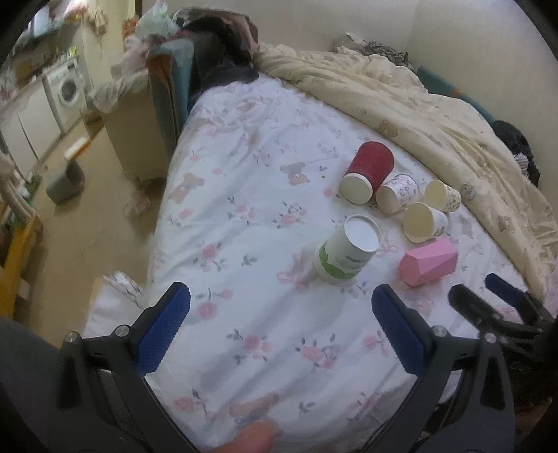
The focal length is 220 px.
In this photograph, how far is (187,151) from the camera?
1.218 feet

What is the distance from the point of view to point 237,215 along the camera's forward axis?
31.6cm

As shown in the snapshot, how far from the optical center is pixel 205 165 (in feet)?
1.155

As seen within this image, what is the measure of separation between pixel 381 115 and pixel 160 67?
0.580 metres

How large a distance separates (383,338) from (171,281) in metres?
0.274

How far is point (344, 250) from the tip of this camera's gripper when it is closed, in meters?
0.125

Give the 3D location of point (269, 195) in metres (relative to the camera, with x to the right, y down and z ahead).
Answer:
(-0.019, -0.046, 0.350)

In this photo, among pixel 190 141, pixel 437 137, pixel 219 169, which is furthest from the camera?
pixel 437 137

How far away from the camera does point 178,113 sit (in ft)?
1.424

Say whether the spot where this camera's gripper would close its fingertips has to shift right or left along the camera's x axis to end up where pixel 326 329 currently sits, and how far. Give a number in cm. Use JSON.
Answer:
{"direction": "right", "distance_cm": 5.5}

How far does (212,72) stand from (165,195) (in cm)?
70.0

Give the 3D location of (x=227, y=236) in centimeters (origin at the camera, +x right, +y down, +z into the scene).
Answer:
(-7.3, 1.7, 28.9)

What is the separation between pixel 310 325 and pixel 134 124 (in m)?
0.833

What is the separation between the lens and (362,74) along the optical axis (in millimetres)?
939

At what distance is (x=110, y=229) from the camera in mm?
787

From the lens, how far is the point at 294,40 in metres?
1.046

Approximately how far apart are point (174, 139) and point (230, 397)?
55.1cm

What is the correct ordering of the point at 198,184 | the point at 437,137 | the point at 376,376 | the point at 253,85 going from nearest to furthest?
the point at 376,376, the point at 198,184, the point at 437,137, the point at 253,85

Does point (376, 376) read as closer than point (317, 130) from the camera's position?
Yes

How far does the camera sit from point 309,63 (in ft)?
2.215

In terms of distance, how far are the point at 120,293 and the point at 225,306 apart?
499 mm

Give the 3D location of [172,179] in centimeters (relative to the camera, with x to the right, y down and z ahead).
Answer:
(-18.8, -7.6, 33.7)

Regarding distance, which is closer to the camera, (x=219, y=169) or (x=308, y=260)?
(x=308, y=260)

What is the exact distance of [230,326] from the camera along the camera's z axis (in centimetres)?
20.8

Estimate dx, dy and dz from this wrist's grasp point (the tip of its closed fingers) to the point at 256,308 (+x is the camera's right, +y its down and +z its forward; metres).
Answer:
(-0.027, 0.062, 0.100)

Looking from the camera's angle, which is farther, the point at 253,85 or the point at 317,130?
the point at 253,85

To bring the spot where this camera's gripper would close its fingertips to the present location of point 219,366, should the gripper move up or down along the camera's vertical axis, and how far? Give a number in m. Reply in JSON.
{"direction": "down", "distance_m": 0.111}
